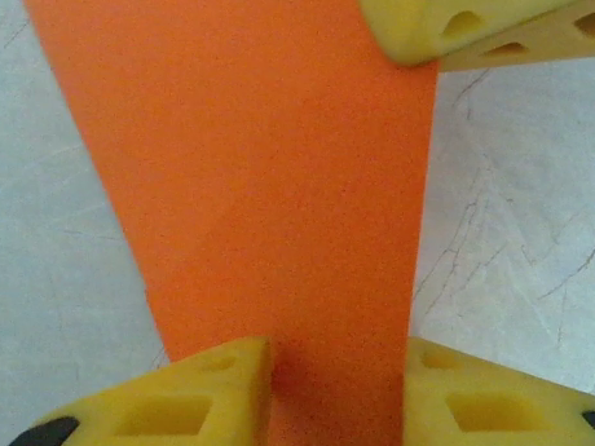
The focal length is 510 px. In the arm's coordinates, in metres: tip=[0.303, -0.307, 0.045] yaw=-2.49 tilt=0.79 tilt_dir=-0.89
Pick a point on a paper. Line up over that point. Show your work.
Paper: pixel (252, 119)
Spot straight below the gripper: (327, 364)
Offset right in the image: about -0.015 m
Offset up in the image: about 0.048 m
Image right, in the arm's axes = (cos(yaw), sin(yaw)) = (cos(-2.49), sin(-2.49)) = (-0.795, -0.606)
Image up, in the arm's axes = (-sin(yaw), cos(yaw)) = (0.606, -0.795)
Move = offset right * image right + offset up * image up = -0.015 * (-0.795, -0.606) + 0.048 * (0.606, -0.795) = (0.041, -0.029) m
New position = tip + move = (0.303, -0.307) + (0.041, -0.029) = (0.344, -0.336) m
Distance to move = sqrt(0.041^2 + (-0.029)^2) = 0.050 m
Lined up before the move (within 0.02 m)? 0.050 >= 0.02, so no
